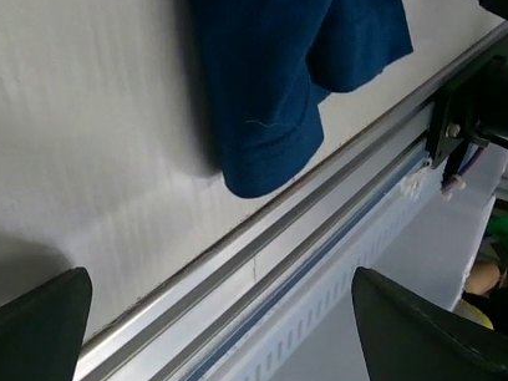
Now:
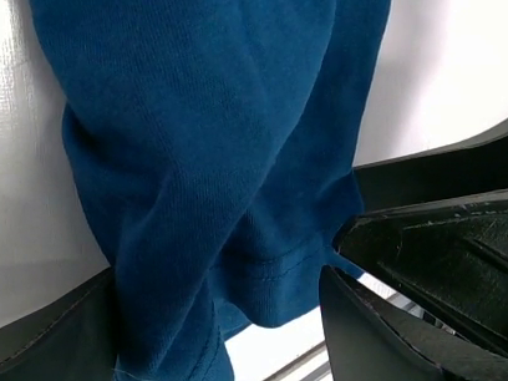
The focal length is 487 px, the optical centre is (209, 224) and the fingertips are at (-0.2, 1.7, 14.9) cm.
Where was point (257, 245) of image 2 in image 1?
[343, 7]
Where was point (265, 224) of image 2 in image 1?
out of view
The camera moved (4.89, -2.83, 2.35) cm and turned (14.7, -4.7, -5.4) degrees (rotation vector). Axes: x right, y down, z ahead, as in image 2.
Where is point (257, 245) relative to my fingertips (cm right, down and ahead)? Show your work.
Match in image 1: (343, 7)
Lens distortion: small
Without the rotation = (343, 7) rotated by (-14.7, 4.7, 5.4) degrees = (389, 155)
Disparity in x = 389 - 257 = 132 px
Pixels from centre = 389 - 209 = 180 px
Depth = (focal length * move right - pixels from centre * move ahead) / disparity = (487 * 4.89 - 180 * 2.35) / 132 = (2381.43 - 423) / 132 = 1958.43 / 132 = 14.8 cm
Right of the camera = (x - centre x) * depth / focal length = (257 - 209) * 14.8 / 487 = 1.5 cm
Down from the camera = (y - centre y) * depth / focal length = (245 - 224) * 14.8 / 487 = 0.6 cm
Offset = (right, down, depth) - fingertips = (1.5, 0.6, 14.8) - (-0.2, 1.7, 14.9) = (1.7, -1.1, -0.1) cm
Would the fingertips close on that exact spot? maybe
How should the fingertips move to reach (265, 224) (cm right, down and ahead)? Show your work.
Match in image 1: out of view, so can't triangulate
Depth: about 15.3 cm
Right of the camera = (x - centre x) * depth / focal length = (265 - 209) * 15.3 / 487 = 1.8 cm
Down from the camera = (y - centre y) * depth / focal length = (224 - 224) * 15.3 / 487 = 0.0 cm
Offset = (right, down, depth) - fingertips = (1.8, 0.0, 15.3) - (-0.2, 1.7, 14.9) = (2.0, -1.7, 0.4) cm
Would the fingertips close on that exact spot? no
